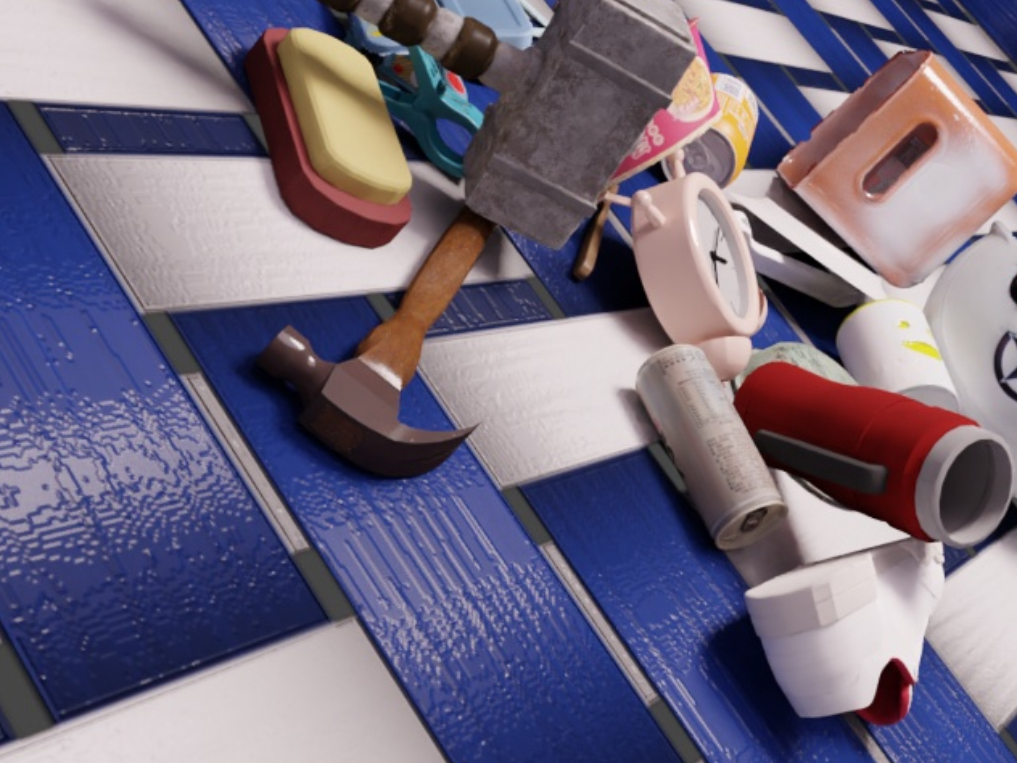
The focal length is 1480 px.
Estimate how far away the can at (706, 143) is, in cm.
135.7
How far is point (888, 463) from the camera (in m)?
0.948
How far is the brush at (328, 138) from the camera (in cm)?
93.9
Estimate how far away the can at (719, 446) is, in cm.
98.4
